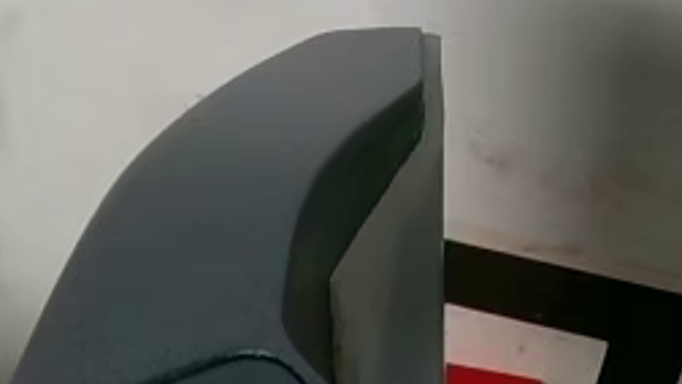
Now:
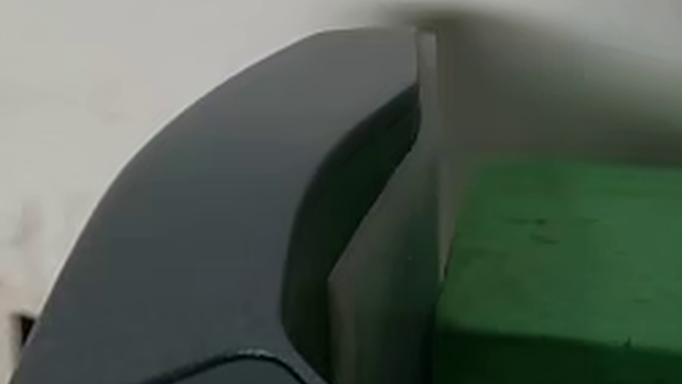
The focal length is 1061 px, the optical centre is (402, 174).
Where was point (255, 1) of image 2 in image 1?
out of view
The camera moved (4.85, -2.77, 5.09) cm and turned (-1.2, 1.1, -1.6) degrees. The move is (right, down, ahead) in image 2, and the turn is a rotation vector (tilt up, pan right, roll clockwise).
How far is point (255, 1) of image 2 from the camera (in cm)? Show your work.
Match in image 1: out of view, so can't triangulate
Depth ≈ 15.0 cm
